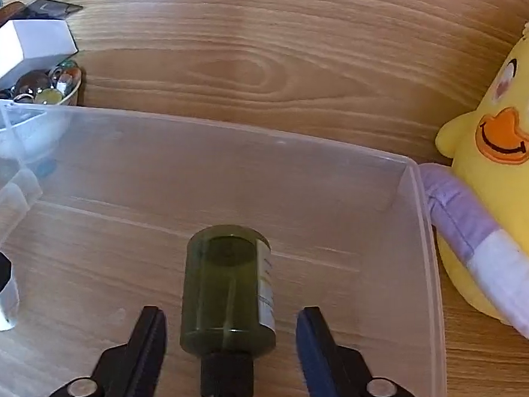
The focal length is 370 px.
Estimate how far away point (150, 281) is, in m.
0.204
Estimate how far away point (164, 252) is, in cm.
21.8
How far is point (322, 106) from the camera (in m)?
0.265
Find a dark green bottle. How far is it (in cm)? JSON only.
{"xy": [227, 298], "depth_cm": 15.4}
